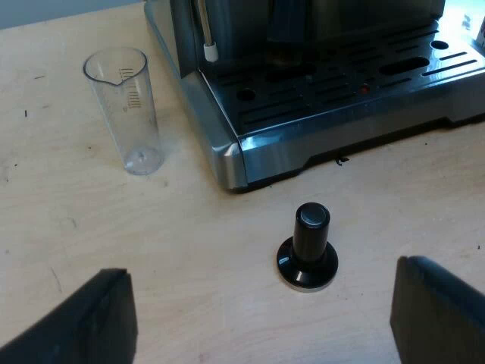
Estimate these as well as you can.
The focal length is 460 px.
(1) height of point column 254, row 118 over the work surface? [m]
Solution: Approx. 0.056 metres.
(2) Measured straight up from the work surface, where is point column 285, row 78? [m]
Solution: Approx. 0.053 metres.
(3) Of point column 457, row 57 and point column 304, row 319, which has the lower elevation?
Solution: Point column 304, row 319.
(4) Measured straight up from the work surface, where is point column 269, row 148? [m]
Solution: Approx. 0.048 metres.
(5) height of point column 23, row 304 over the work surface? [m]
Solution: Approx. 0.000 metres.
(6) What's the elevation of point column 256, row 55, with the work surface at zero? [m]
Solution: Approx. 0.060 metres.
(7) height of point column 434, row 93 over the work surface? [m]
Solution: Approx. 0.052 metres.
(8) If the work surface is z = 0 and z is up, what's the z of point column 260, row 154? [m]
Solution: Approx. 0.045 metres.
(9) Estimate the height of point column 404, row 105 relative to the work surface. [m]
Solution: Approx. 0.049 metres.
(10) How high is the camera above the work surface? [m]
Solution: Approx. 0.327 metres.
